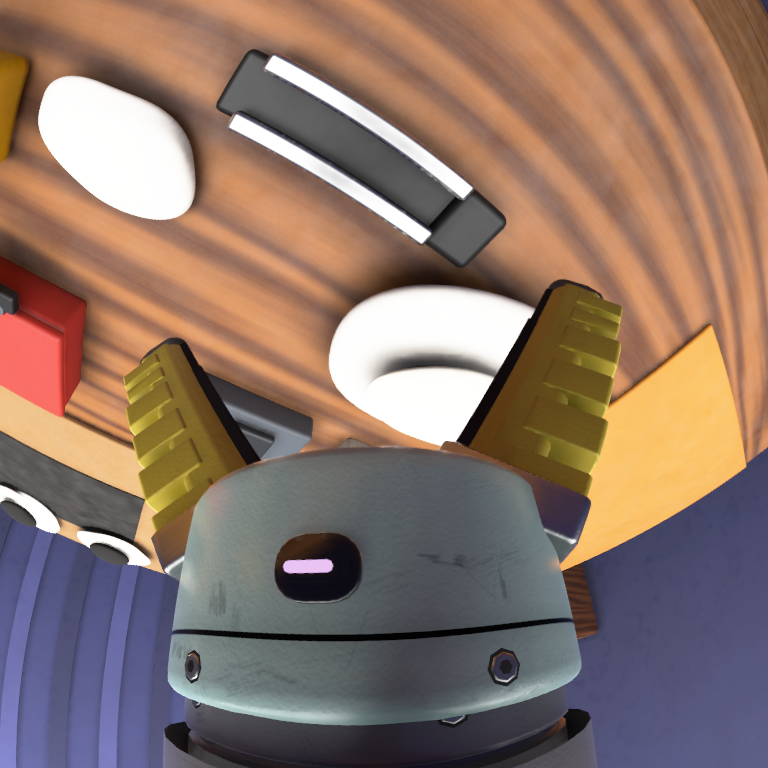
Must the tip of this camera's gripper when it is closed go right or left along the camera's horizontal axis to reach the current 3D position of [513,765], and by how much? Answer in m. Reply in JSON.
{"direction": "right", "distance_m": 0.020}

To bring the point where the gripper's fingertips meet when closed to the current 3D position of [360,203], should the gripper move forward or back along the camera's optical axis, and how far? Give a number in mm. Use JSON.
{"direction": "forward", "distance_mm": 69}

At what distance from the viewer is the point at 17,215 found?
166mm

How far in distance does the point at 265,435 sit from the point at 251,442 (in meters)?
0.015

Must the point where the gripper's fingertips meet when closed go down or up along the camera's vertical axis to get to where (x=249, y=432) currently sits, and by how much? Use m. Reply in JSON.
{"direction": "down", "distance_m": 0.054}

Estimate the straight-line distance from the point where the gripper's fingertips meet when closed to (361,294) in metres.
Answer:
0.143

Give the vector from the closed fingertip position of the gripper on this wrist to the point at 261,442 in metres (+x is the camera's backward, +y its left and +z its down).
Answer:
(-0.191, 0.099, 0.063)

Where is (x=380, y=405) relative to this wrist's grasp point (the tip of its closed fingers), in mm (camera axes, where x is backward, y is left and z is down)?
(-128, -4, 27)

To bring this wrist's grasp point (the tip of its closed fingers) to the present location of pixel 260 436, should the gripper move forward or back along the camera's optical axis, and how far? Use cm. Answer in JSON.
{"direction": "forward", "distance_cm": 18.7}

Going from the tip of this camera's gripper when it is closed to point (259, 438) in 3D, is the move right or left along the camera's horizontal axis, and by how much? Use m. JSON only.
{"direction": "left", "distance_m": 0.099}

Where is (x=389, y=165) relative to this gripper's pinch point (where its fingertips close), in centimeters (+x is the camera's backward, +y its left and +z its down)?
(-6.4, -0.9, -10.6)

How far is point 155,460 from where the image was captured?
0.247ft

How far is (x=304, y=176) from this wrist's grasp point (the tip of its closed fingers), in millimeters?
134

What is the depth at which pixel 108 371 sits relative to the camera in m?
0.285

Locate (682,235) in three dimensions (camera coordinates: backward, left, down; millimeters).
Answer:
(-213, -233, -116)

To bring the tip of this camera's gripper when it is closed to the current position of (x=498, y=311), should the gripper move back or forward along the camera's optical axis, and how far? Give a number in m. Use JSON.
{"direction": "forward", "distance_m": 0.100}

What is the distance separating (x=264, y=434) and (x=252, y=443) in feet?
0.048

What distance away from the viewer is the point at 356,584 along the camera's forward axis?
0.111 ft

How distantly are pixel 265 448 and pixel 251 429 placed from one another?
2.3 centimetres

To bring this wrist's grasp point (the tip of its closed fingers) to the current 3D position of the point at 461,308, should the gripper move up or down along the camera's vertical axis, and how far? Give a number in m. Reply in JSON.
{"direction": "up", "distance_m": 0.031}
